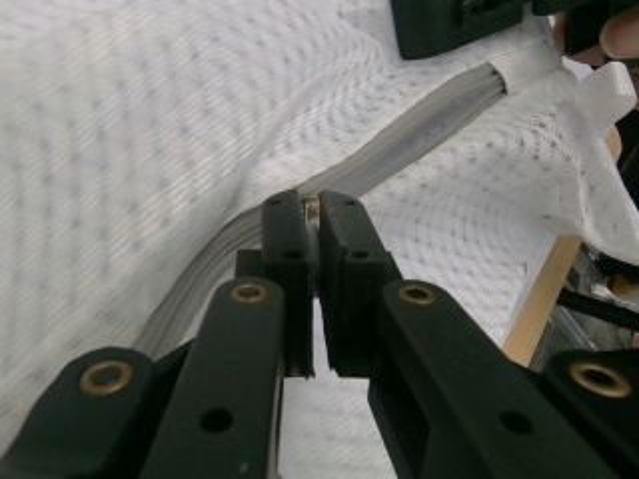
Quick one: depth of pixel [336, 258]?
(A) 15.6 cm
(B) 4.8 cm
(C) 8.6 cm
(C) 8.6 cm

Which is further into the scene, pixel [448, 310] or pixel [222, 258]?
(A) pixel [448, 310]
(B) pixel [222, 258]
(B) pixel [222, 258]

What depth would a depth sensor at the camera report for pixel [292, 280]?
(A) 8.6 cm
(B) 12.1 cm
(A) 8.6 cm

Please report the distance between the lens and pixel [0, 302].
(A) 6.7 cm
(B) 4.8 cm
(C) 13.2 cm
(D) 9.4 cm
(D) 9.4 cm

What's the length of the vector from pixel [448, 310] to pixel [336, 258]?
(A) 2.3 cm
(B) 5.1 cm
(A) 2.3 cm

